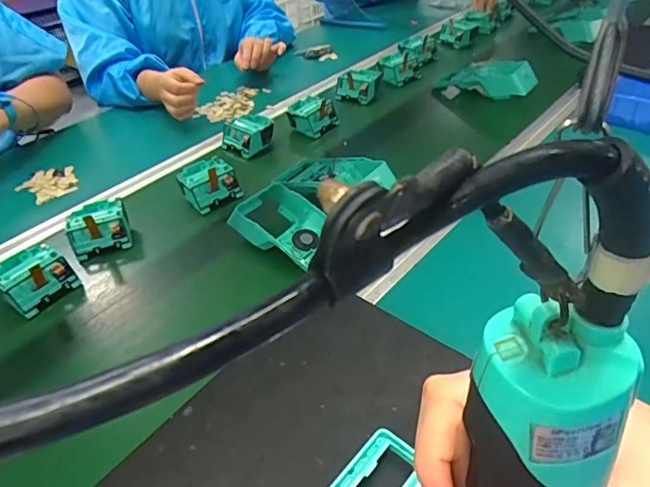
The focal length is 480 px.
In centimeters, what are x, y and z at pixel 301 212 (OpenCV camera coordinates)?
(-3.1, -4.1, 64.2)

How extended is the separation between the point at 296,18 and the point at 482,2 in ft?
3.264

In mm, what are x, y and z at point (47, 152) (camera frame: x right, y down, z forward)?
(-558, -182, 967)

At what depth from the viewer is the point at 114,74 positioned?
0.975 m

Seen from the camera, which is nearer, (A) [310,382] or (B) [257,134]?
(A) [310,382]

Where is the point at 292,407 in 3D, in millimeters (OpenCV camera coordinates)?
(-29, 143, 420)

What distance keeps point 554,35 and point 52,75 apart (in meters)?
1.141

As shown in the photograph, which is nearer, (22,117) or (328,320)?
(328,320)

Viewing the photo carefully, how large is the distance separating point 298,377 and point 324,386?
0.025 m

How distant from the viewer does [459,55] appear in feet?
3.728

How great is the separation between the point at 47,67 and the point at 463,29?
0.895 metres

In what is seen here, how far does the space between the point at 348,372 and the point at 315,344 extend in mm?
42

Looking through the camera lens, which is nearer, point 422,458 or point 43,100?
point 422,458

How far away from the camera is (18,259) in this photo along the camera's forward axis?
1.958ft

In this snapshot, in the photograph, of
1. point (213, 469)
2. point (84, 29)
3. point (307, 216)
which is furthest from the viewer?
point (84, 29)

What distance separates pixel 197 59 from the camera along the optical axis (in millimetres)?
1159

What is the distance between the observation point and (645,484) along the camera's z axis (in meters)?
0.167

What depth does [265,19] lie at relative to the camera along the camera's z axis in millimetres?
1148

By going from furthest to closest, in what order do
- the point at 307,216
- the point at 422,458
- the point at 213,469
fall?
the point at 307,216, the point at 213,469, the point at 422,458

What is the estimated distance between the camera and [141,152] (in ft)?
3.173

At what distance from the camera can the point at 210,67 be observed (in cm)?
117.5

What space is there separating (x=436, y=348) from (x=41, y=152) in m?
0.895

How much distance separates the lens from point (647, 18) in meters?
0.519
